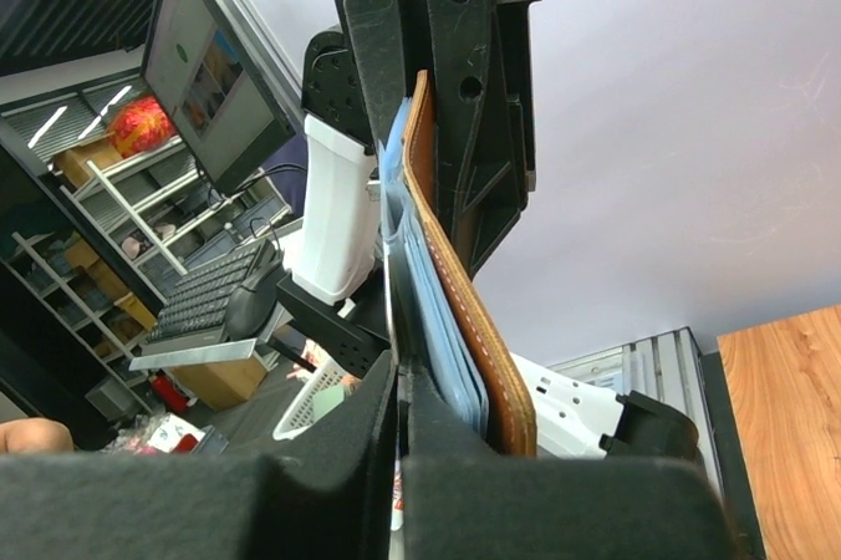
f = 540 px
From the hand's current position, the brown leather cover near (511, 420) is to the right.
